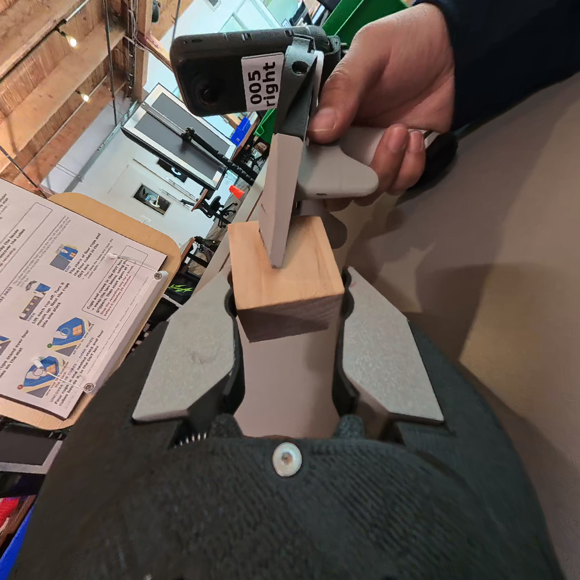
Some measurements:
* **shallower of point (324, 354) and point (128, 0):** point (324, 354)
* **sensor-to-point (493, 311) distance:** 0.118 metres
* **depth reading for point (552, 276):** 0.108 metres
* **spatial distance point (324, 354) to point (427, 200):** 0.141 metres
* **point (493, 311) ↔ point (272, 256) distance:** 0.110 metres
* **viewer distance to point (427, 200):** 0.185 metres
